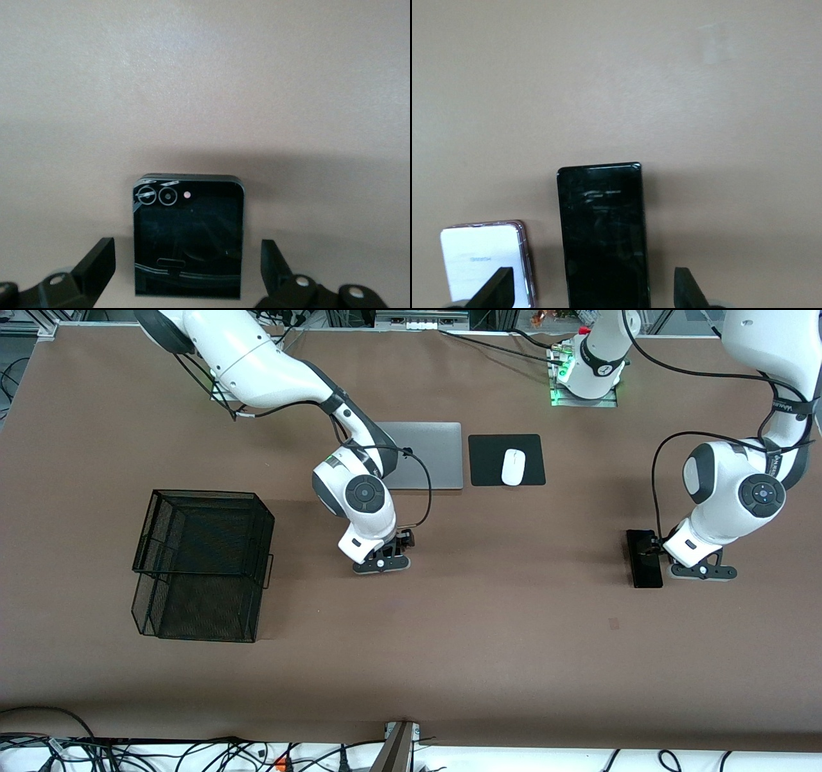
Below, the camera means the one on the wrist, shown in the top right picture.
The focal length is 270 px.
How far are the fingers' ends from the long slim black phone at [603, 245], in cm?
5.9 cm
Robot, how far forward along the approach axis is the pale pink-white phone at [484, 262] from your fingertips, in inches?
2.8 in
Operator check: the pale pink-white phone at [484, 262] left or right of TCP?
Left
